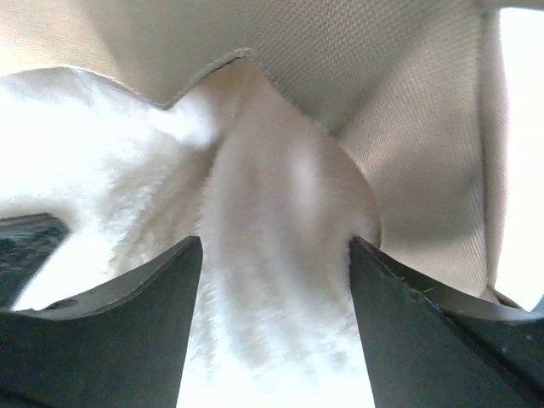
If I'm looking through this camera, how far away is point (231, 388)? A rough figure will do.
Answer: Roughly 0.16 m
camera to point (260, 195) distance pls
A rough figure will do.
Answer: Roughly 0.15 m
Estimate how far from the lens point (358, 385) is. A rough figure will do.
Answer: Roughly 0.14 m
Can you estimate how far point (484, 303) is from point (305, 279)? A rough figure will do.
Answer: Roughly 0.08 m
